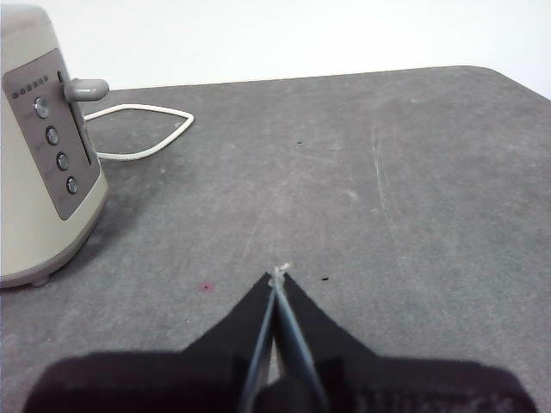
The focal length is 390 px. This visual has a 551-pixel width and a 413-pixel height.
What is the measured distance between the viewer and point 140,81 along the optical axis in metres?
0.72

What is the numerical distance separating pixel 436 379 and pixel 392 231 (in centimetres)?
29.2

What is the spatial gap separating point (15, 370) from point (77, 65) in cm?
61.7

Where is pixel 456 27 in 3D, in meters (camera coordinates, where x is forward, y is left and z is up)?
(0.689, -0.308, 0.314)

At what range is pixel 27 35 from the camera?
258 millimetres

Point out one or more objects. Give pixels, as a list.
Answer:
- white cord (160, 146)

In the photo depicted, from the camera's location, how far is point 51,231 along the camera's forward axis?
11.21 inches

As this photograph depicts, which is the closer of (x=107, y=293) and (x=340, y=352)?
(x=340, y=352)

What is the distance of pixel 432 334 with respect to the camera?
25.0 cm

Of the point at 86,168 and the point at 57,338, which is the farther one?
the point at 86,168

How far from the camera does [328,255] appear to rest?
315 millimetres

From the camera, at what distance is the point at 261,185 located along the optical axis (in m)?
0.41

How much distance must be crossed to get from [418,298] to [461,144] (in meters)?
0.27

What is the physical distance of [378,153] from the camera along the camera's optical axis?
0.46m

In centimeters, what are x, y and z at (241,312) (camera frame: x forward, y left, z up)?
(9.7, 1.0, -2.7)

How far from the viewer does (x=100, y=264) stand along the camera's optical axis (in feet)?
1.05

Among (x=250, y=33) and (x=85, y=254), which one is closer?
(x=85, y=254)

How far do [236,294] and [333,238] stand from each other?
9.9 cm
